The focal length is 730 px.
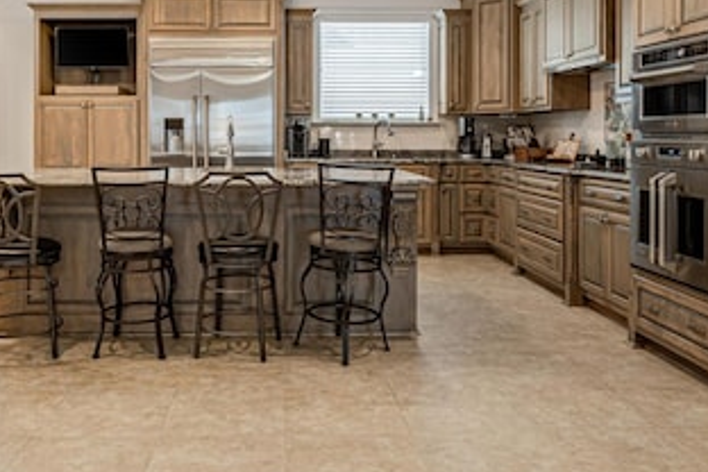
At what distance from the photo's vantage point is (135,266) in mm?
4081

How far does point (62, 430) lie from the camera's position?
281 cm

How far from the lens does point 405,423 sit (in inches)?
119

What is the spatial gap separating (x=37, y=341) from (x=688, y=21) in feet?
12.0

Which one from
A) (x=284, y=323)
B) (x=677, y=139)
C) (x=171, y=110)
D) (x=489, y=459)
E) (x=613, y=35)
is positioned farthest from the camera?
(x=171, y=110)

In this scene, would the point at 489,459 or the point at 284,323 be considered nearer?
the point at 489,459

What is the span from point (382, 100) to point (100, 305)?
4.50 meters

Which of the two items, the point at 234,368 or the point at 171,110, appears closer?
the point at 234,368

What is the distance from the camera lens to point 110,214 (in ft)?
12.7

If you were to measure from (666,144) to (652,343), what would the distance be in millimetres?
1123

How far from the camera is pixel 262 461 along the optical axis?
8.57ft

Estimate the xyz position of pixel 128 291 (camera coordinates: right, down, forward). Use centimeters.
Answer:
(-130, 31, 413)

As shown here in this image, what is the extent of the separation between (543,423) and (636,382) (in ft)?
2.57

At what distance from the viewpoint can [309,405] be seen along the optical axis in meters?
3.17

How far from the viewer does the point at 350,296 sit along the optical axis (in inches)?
168

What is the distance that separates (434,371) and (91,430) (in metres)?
1.64

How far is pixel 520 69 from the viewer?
6.86m

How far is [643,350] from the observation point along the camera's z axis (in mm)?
4145

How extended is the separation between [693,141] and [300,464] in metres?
2.24

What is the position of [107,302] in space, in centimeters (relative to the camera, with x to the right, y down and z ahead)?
(-141, 38, 410)

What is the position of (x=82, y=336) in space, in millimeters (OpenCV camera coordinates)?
(-1539, 564, 4065)

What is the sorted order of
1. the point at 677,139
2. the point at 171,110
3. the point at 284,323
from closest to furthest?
the point at 677,139, the point at 284,323, the point at 171,110

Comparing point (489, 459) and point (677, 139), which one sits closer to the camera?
point (489, 459)
